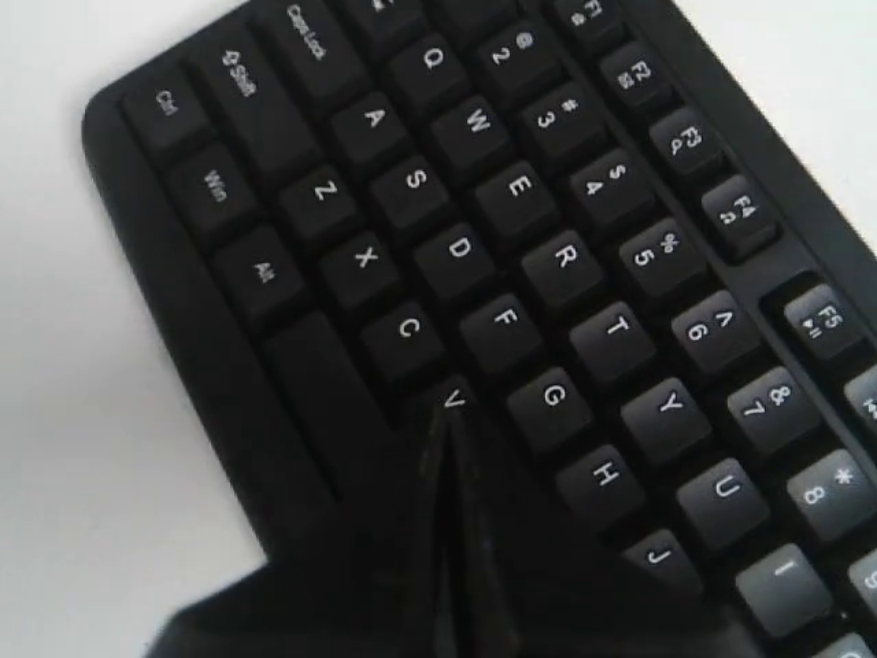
Q: How far left/right, up/down and in/out from the fingertips is the keyboard at (548, 262)?
Options: 2.3 centimeters to the left, 3.1 centimeters up, 3.8 centimeters forward | 2.3 centimeters to the right, 3.1 centimeters down, 3.8 centimeters forward | 2.3 centimeters to the right, 3.1 centimeters up, 3.8 centimeters forward | 2.3 centimeters to the left, 3.1 centimeters down, 3.8 centimeters forward
A: 2.3 centimeters to the right, 3.1 centimeters up, 3.8 centimeters forward
